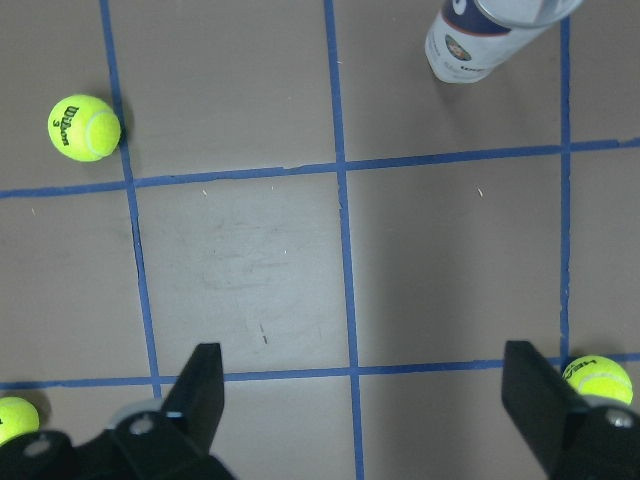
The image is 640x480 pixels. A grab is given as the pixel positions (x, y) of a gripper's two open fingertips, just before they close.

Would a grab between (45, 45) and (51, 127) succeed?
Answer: No

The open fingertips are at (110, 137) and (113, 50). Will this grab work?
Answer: No

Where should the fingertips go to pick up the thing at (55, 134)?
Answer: [[86, 170], [91, 86]]

